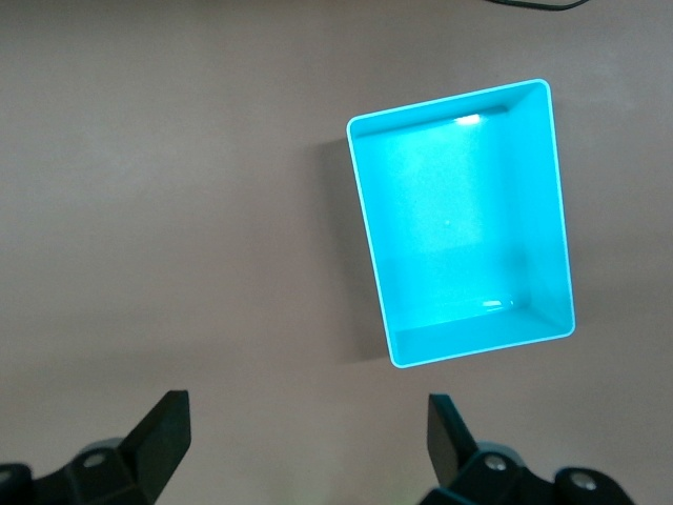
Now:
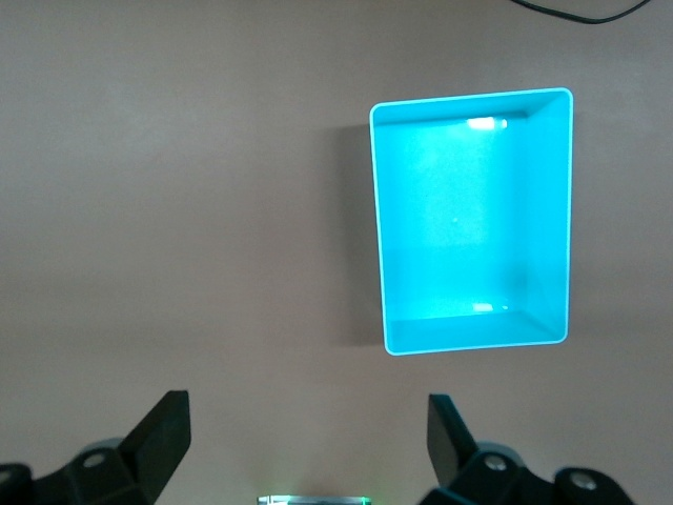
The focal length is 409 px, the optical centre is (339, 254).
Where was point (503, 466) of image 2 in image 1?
on the gripper
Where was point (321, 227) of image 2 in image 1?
[313, 246]
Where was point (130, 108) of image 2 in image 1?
[109, 150]
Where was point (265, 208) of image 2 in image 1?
[255, 233]
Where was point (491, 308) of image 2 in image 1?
[495, 307]
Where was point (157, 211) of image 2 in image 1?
[147, 249]
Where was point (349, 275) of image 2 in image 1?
[347, 290]
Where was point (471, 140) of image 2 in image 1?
[454, 141]
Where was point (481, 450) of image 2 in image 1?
on the gripper
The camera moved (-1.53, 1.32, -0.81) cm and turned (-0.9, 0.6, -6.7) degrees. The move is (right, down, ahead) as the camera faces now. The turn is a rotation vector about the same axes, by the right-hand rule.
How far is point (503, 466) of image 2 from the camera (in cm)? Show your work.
Same point in image 1: it moves with the camera, so can't triangulate
Depth by eye: about 10.2 cm
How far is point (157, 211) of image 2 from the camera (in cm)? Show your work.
Same point in image 1: (147, 249)
Lens distortion: small
Without the rotation = (147, 249) rotated by (0.9, -0.6, 6.7) degrees = (144, 220)
Shift in x = 144 - 157 = -13 px
Pixels from centre = 144 - 339 = -195 px
Depth = (focal length * move right - pixels from centre * move ahead) / shift = (409 * (-1.53) - (-195) * (-0.81)) / (-13) = (-625.77 - 157.95) / (-13) = -783.72 / (-13) = 60.3 cm
